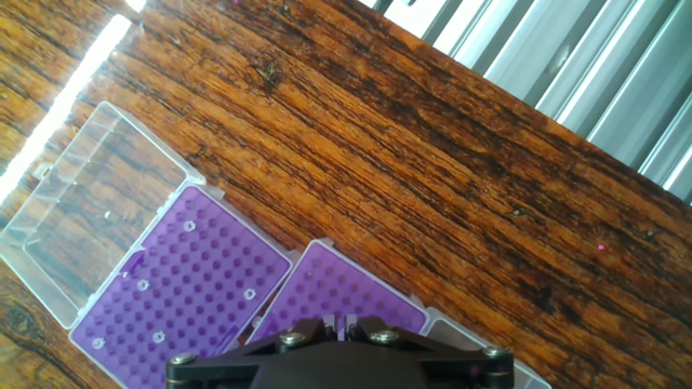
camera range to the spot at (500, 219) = 32.7 cm.
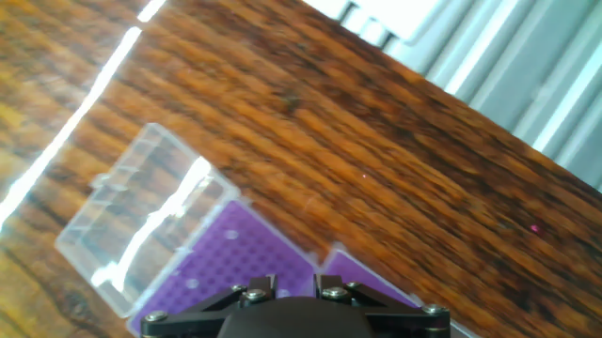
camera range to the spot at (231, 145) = 35.4 cm.
